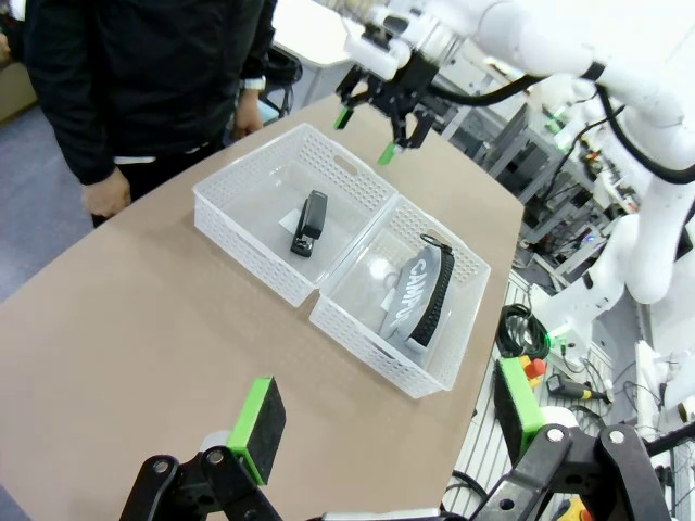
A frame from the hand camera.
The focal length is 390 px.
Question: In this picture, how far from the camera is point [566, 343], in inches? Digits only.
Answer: 35.7

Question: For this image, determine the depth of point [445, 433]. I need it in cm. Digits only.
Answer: 52.5

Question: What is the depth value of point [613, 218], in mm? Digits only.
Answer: 2328

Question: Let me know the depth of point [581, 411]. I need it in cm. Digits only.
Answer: 86.7

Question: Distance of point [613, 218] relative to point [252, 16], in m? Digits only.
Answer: 2.688

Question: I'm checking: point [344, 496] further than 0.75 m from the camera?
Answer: No

